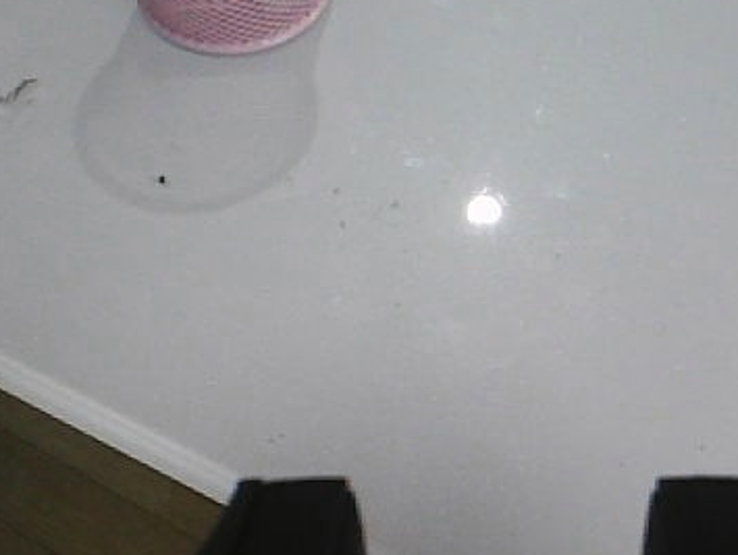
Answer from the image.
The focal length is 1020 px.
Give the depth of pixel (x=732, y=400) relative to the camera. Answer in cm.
34.1 cm
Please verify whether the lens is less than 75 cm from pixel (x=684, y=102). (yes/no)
Yes
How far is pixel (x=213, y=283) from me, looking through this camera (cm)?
37.8 cm
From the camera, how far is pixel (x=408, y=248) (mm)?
381 mm
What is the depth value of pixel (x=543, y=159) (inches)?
15.6 in
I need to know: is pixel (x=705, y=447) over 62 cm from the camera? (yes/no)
No
